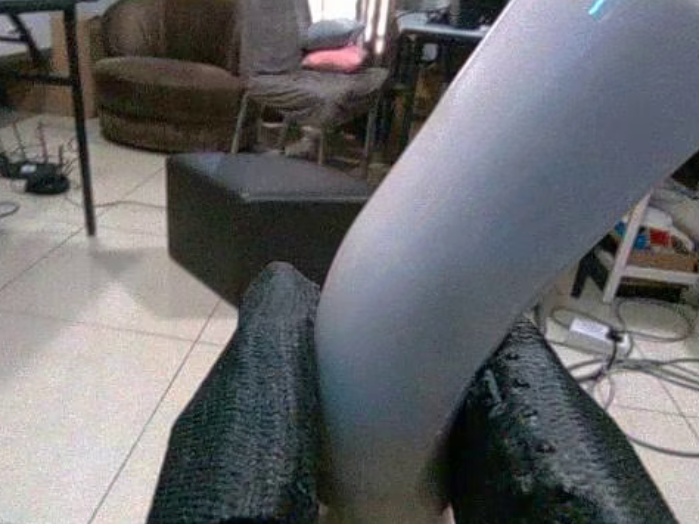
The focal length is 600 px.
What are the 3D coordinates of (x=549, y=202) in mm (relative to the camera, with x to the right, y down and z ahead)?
(20, -6, 62)

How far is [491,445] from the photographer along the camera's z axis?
0.213 ft

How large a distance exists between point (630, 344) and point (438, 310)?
1516mm

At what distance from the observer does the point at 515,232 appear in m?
0.06

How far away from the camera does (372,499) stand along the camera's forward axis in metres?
0.08

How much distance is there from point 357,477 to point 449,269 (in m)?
0.03

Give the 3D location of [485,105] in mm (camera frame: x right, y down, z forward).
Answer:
(14, -16, 63)

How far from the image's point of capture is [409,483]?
7.5 cm

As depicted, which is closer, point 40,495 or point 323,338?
point 323,338

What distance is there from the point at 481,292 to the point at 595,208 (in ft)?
0.05

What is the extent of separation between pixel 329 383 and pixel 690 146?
0.154 ft

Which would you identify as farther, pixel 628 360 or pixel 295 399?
pixel 628 360

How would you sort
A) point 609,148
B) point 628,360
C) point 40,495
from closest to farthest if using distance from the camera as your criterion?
point 609,148, point 40,495, point 628,360

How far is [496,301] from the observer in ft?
0.21

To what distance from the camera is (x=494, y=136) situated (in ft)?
0.20

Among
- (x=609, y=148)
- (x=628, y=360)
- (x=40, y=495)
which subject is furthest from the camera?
(x=628, y=360)

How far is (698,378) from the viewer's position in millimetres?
1340

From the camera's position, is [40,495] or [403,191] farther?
[40,495]

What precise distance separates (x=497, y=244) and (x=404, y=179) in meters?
0.01

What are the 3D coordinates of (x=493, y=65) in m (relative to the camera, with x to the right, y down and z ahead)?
(0.015, -0.021, 0.065)

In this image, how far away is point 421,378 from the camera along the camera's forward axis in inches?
2.67

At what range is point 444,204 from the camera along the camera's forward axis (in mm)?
65
